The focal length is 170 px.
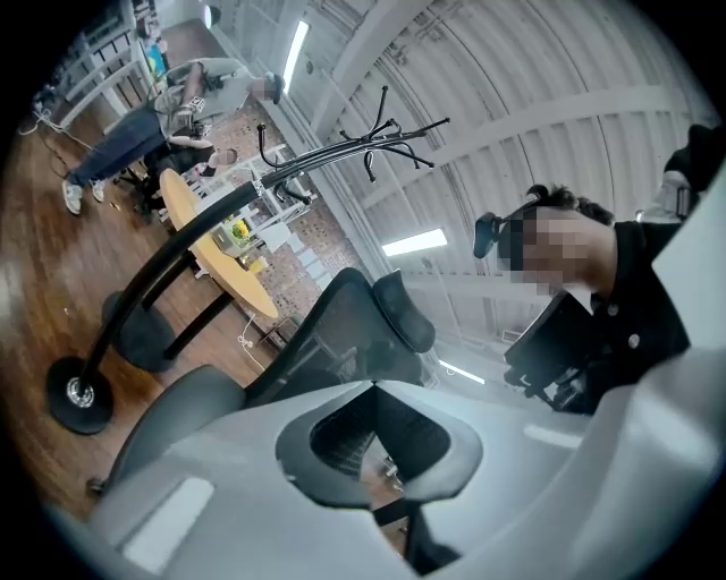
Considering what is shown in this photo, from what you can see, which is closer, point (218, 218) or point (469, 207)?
point (218, 218)

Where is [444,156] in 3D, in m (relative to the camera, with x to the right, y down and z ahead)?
(0.713, -1.249, 1.255)

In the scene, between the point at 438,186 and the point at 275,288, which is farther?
the point at 275,288

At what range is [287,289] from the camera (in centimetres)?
236.3

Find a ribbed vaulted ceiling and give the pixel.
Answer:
[511, 92]

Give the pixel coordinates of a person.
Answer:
[136,131]

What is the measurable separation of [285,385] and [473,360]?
10.846 ft

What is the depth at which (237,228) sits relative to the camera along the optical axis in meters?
0.780

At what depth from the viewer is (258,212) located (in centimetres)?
197.3

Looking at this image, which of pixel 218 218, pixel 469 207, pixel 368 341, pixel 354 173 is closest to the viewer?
pixel 218 218

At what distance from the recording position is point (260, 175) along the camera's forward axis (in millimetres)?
1882

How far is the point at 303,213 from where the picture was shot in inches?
93.28

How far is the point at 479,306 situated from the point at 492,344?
2.010 ft

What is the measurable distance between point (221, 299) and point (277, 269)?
65.88 inches

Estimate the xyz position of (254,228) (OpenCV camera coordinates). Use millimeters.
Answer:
(-1327, -765, 1762)

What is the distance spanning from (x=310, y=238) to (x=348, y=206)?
0.775 meters

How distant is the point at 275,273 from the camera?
2.273 m

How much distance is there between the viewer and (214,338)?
43.98 inches

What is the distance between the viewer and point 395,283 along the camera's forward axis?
53.8 centimetres
